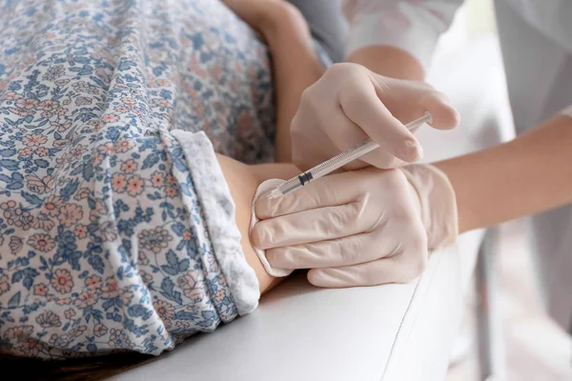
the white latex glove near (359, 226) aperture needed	9.5 centimeters
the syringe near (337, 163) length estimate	14.7 centimeters
